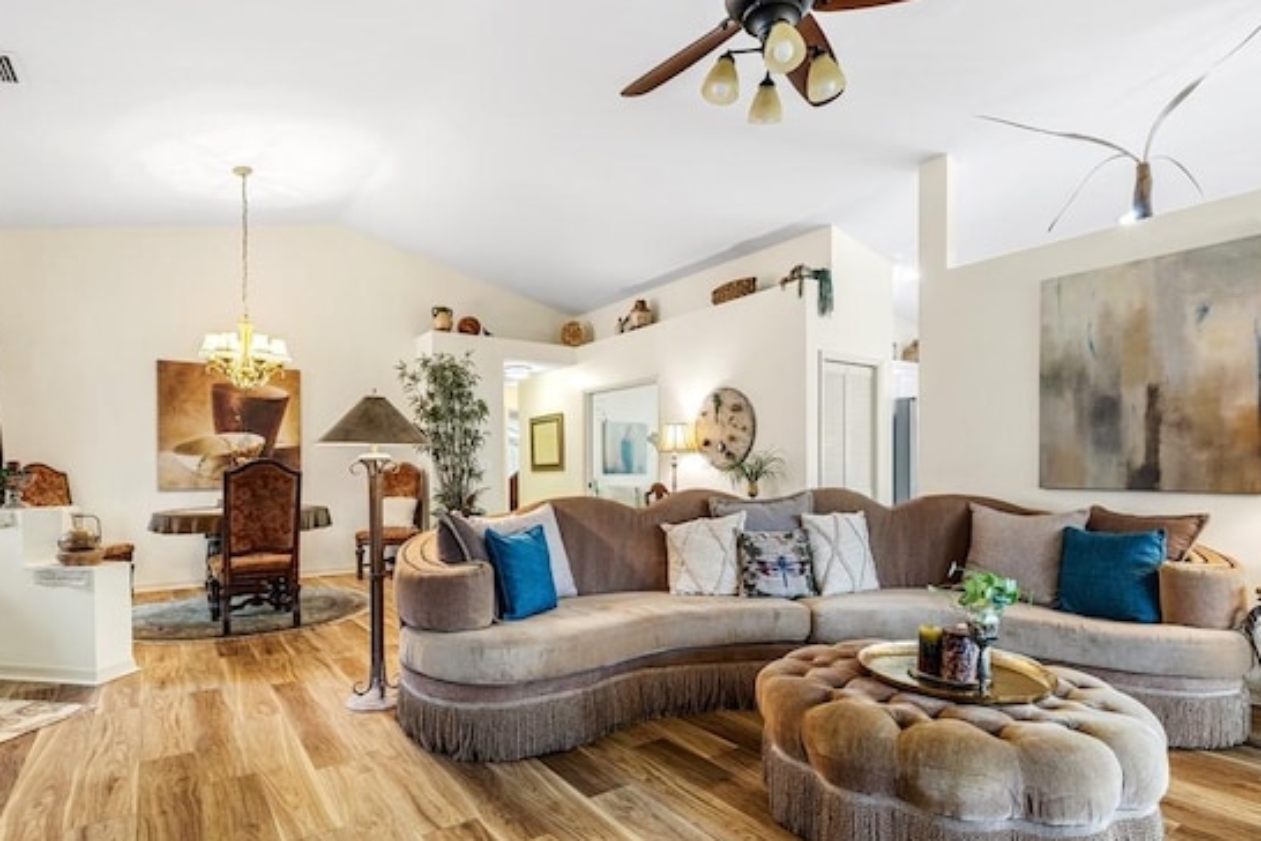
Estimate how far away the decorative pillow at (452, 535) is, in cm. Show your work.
Endpoints: (452, 514), (455, 564)
Physical span ≈ 22.4 cm
Apparent span = sqrt((455 - 452)^2 + (564 - 514)^2) = 50 px
Focal length ≈ 660 px
Distance from the camera = focal length * physical span / apparent span = 660 * 22.4 / 50 = 295.7 cm
